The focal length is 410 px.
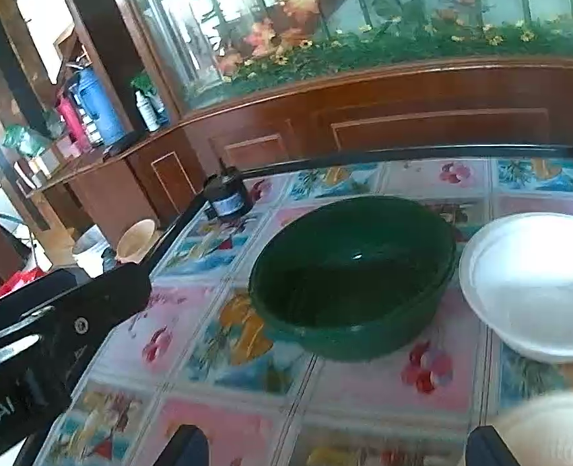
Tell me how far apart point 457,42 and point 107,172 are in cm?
128.4

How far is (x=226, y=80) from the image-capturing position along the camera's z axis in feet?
4.386

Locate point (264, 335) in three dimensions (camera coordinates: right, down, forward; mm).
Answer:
(-22, 95, 374)

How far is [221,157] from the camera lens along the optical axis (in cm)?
149.4

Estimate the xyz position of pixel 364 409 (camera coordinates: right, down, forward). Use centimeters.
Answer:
(5.6, 12.8, 27.4)

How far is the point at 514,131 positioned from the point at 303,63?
0.666 meters

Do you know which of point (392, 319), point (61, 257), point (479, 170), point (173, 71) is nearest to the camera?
point (392, 319)

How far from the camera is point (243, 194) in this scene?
22.72 inches

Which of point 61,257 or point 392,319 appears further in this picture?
point 61,257

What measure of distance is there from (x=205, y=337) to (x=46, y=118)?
199.6cm

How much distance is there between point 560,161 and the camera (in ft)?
1.457

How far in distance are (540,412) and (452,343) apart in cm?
11.7

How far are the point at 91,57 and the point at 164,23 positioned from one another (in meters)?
0.338

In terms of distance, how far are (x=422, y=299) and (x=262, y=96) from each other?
1.148 meters

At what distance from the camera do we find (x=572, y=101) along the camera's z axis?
904 mm

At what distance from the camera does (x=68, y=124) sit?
5.858 ft

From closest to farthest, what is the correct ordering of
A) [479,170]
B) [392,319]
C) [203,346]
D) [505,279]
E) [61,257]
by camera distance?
[392,319] < [505,279] < [203,346] < [479,170] < [61,257]

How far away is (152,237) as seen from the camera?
1.090 m

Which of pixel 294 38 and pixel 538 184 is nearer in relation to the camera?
pixel 538 184

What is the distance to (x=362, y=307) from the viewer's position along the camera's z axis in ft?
1.171

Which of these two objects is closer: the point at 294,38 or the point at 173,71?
the point at 294,38

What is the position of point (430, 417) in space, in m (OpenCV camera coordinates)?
(0.099, 0.126, 0.248)

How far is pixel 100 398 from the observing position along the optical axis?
0.386m
